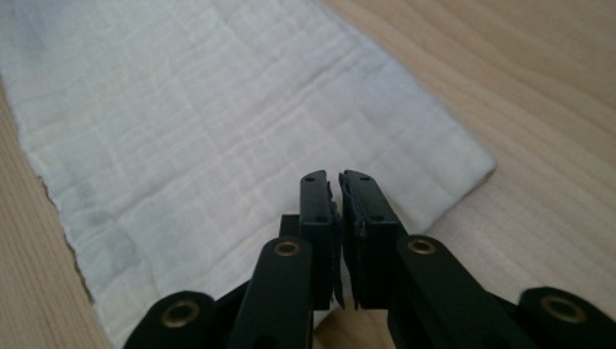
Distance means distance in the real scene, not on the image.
Q: How far from the point at (131, 242) is the point at (159, 124)?
A: 5.1cm.
Q: Tell me the distance from the camera to the point at (268, 114).
A: 13.5cm.
Q: The point at (159, 124) and the point at (525, 229): which is further from the camera?
A: The point at (159, 124).
Q: Between the point at (349, 117) and the point at (593, 28), how far is it?
A: 11.5cm.
Q: Work out how far the point at (593, 28) is from the camera's viewpoint.
A: 13.7cm.
Q: How far is the point at (131, 242) from me, looking through this camera?
A: 11.9cm.
Q: What is the direct line distance between the point at (525, 229) and the point at (156, 169)?
A: 14.2cm.
